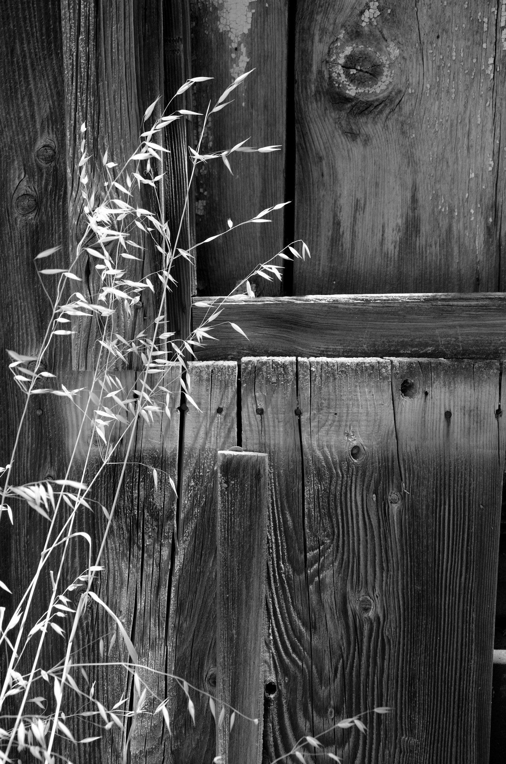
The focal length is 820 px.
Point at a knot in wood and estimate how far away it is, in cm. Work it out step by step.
Position in the image: (360, 68)
Edge pixels: (326, 62), (393, 75)
Span in pixels = √((393 − 326)² + (75 − 62)²) = 68 px
Real span ≈ 6.0 cm
Depth = focal length × real span / span in pixels = 820 × 6.0 / 68 = 72.4 cm
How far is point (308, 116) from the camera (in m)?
0.736
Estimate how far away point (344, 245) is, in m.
0.742
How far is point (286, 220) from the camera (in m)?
0.748
